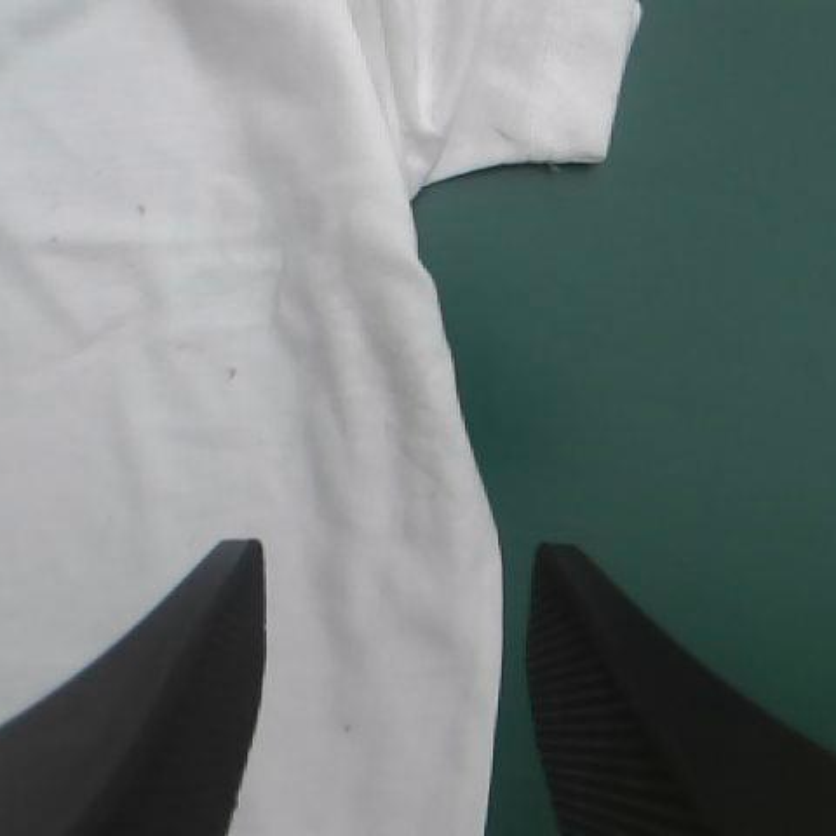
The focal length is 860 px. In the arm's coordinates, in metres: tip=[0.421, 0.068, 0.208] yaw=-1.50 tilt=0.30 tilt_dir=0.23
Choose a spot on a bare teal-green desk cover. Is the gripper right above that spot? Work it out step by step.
Bare teal-green desk cover: pixel (697, 323)
Where the gripper would land: (413, 458)
Offset right in the picture ≈ 0.081 m
Offset up in the picture ≈ 0.040 m
Picture right, in the arm's axes = (cos(yaw), sin(yaw)) = (cos(-1.50), sin(-1.50)) = (0.071, -0.997)
Picture up, in the arm's axes = (-sin(yaw), cos(yaw)) = (0.997, 0.071)
Move = offset right · picture right + offset up · picture up = 0.081 · (0.071, -0.997) + 0.040 · (0.997, 0.071) = (0.046, -0.078) m
Target = tip + move = (0.421, 0.068) + (0.046, -0.078) = (0.467, -0.010) m
Distance to move = √(0.046² + (-0.078)²) = 0.091 m
Lined up (within 0.02 m)? 0.091 ≥ 0.02, so no
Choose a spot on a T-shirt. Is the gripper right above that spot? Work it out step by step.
T-shirt: pixel (140, 335)
Where the gripper would land: (413, 458)
Offset right in the picture ≈ -0.081 m
Offset up in the picture ≈ 0.035 m
Picture right, in the arm's axes = (cos(yaw), sin(yaw)) = (cos(-1.50), sin(-1.50)) = (0.071, -0.997)
Picture up, in the arm's axes = (-sin(yaw), cos(yaw)) = (0.997, 0.071)
Move = offset right · picture right + offset up · picture up = -0.081 · (0.071, -0.997) + 0.035 · (0.997, 0.071) = (0.029, 0.083) m
Target = tip + move = (0.421, 0.068) + (0.029, 0.083) = (0.450, 0.151) m
Distance to move = √(0.029² + 0.083²) = 0.088 m
Lined up (within 0.02 m)? 0.088 ≥ 0.02, so no
